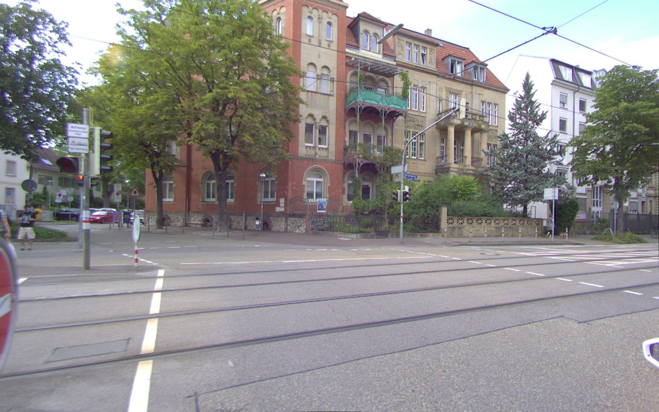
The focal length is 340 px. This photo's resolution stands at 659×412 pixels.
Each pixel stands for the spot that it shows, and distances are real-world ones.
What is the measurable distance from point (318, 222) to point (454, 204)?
31.4ft

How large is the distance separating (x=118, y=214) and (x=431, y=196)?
26981mm

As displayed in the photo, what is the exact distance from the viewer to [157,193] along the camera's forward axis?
86.0ft

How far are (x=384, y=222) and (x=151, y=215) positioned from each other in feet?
69.0

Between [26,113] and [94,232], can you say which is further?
[94,232]

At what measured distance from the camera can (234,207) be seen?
2724cm

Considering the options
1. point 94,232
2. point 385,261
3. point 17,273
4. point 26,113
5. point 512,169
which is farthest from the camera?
point 512,169

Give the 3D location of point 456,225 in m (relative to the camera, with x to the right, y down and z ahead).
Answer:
(8.64, 1.14, 23.50)

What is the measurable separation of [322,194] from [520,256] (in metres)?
15.7

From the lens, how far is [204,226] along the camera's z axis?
25176 mm

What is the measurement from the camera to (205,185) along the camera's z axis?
96.3ft

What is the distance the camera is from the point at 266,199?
25.2 metres

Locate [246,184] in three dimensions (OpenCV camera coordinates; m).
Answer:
(-6.62, -1.76, 26.29)

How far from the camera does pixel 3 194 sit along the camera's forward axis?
38633 mm

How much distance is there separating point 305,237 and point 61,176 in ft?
177

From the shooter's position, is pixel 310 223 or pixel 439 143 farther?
pixel 439 143

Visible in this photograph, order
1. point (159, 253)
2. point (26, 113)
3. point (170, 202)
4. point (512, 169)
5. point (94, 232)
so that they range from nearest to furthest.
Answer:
point (159, 253)
point (26, 113)
point (94, 232)
point (512, 169)
point (170, 202)

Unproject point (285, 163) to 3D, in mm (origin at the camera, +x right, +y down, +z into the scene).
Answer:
(-3357, -3092, 24162)

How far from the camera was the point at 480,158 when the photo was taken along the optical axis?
100 ft

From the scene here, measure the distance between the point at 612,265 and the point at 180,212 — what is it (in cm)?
2875

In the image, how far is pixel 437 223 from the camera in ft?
75.2

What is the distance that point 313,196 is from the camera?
82.7 feet

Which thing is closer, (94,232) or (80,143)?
(80,143)
